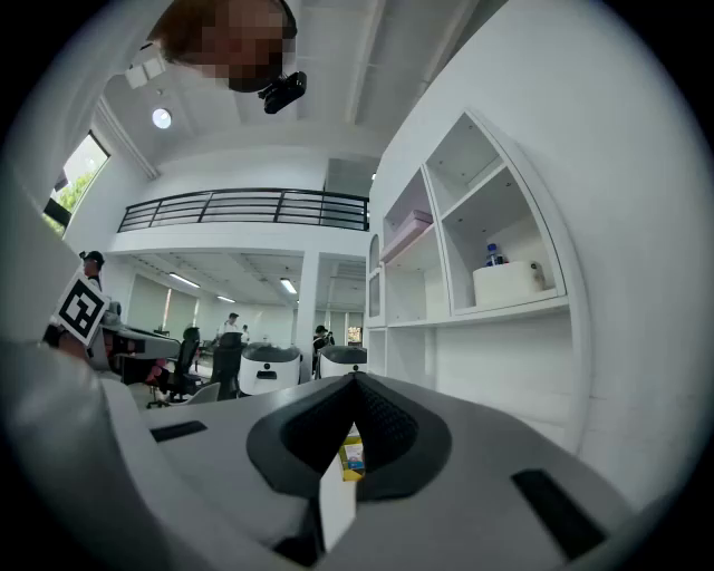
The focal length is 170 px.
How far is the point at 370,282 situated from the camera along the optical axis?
3.482ft

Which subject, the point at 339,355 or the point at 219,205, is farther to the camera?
the point at 219,205

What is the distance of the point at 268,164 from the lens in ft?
10.157

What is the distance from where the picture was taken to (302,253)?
7.877 ft

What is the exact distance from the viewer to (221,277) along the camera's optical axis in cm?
356.4

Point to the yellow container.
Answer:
(350, 457)

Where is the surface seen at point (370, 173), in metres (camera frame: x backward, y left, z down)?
(-3.672, -0.300, -2.817)

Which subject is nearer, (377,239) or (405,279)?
(405,279)

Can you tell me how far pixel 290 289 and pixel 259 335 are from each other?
2624mm

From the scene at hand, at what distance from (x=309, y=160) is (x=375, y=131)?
5.266ft

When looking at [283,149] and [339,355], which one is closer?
[339,355]

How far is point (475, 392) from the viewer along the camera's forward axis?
21.13 inches

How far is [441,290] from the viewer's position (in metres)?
0.803

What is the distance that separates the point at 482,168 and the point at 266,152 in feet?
14.111

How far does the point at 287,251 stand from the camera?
7.674 ft

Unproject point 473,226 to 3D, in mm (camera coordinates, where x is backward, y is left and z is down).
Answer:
(-496, -396, -209)

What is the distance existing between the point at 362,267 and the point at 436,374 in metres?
2.482

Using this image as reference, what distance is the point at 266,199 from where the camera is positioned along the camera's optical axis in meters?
2.555
